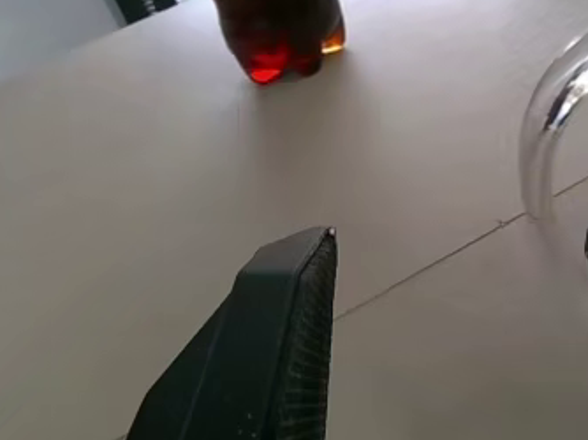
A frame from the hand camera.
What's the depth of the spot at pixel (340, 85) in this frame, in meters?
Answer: 0.304 meters
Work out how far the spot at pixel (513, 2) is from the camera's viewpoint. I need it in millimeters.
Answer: 309 millimeters
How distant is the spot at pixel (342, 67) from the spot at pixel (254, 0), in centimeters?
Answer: 4.8 centimeters
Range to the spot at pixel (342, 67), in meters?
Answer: 0.318 meters
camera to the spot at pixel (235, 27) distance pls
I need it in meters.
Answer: 0.316 meters
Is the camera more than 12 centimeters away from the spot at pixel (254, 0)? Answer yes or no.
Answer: yes
